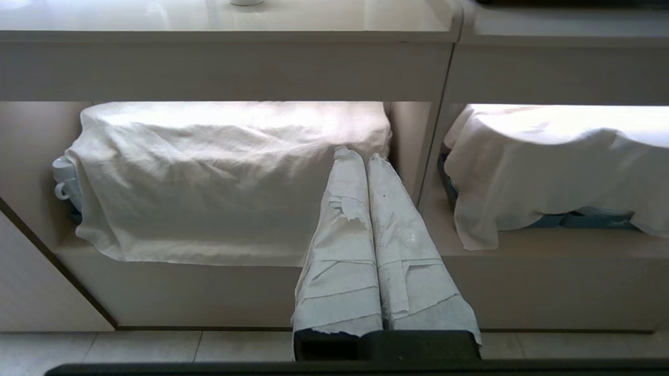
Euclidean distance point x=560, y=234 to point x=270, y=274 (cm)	72
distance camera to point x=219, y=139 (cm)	78
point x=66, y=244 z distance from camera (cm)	79
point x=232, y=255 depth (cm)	78
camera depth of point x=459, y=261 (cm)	80
